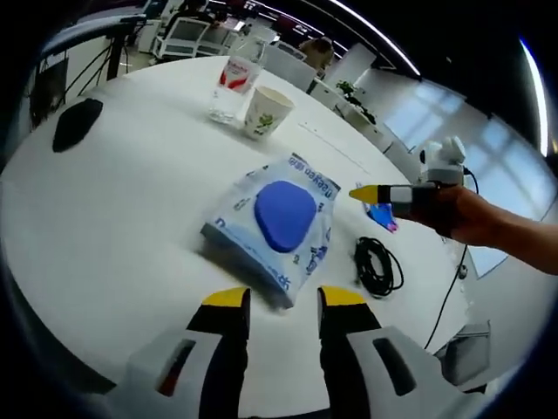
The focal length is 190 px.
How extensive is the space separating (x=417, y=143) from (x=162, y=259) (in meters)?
3.706

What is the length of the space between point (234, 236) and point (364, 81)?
6.796 metres

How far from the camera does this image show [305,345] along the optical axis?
0.454ft

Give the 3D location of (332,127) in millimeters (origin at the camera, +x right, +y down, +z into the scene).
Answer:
(186, -312, 657)

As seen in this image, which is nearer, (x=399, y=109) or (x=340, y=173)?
(x=340, y=173)

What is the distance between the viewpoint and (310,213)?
0.237 m

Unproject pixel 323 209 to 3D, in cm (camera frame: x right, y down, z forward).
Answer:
(5.6, 0.2, 26.2)

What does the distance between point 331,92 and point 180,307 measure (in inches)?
130.22

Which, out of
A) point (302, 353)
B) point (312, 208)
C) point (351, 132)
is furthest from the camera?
point (351, 132)

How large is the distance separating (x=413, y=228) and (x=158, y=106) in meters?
0.790

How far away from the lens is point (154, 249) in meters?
0.120

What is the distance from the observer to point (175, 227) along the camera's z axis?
14.2cm

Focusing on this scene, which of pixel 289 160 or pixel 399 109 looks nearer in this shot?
pixel 289 160

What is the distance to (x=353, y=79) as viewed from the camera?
14.870 feet

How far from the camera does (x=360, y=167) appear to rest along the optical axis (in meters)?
0.546

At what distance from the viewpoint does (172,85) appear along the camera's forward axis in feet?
0.879

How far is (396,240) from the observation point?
0.386 meters

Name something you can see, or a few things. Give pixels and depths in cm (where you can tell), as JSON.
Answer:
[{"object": "white table", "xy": [131, 227], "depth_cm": 11.5}, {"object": "coiled black cable", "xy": [377, 266]}, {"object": "small blue tissue pack", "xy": [384, 216], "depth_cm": 39.9}, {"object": "paper cup", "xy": [265, 112], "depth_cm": 25.1}, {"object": "water bottle", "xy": [234, 78]}]
